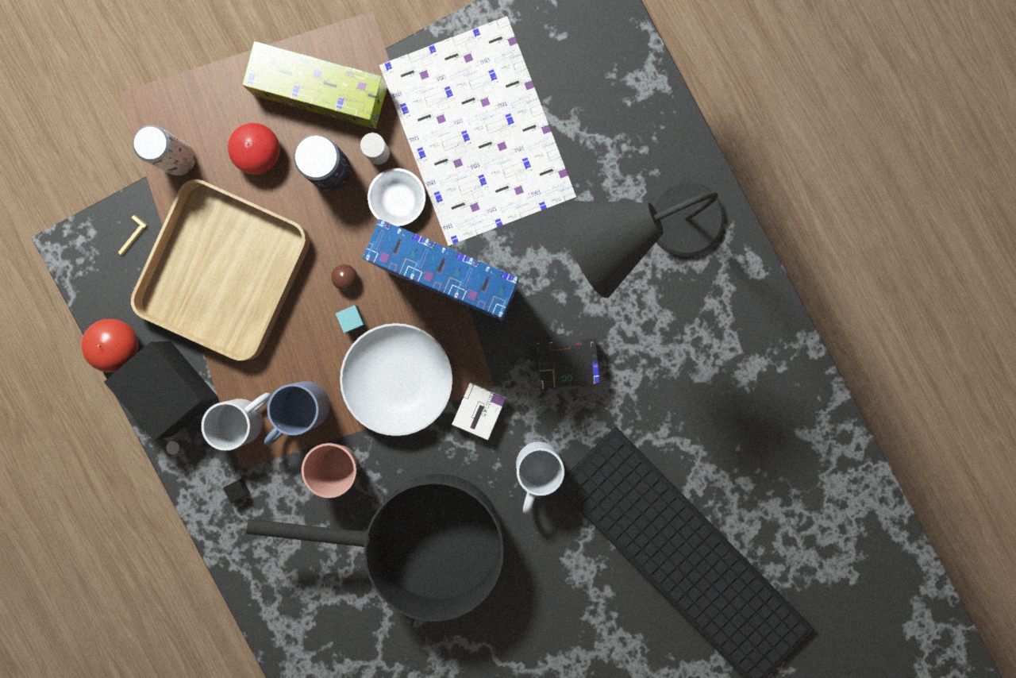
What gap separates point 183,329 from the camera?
1655 millimetres

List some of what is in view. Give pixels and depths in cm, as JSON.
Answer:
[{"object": "hex key", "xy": [134, 234], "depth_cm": 165.1}, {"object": "bowl", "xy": [396, 197], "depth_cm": 165.4}]

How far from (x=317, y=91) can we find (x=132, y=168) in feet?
2.890

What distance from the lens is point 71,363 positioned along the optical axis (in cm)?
229.9

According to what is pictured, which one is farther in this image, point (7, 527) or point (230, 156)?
point (7, 527)

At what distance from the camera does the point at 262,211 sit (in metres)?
1.655

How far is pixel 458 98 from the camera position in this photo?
1.658 metres

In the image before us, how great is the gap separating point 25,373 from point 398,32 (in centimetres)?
107.6

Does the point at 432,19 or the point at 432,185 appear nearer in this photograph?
the point at 432,185

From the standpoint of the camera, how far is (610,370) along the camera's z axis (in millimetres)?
1658

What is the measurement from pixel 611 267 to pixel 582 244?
45 mm

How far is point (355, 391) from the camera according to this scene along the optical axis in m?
1.639

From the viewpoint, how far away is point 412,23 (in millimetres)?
2298

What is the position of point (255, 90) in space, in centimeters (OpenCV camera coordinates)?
(-37.5, -37.0, 160.7)

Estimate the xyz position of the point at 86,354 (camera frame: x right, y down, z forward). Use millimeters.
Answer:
(-623, 23, 1594)

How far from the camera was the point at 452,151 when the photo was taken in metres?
1.658

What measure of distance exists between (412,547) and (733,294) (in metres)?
0.627
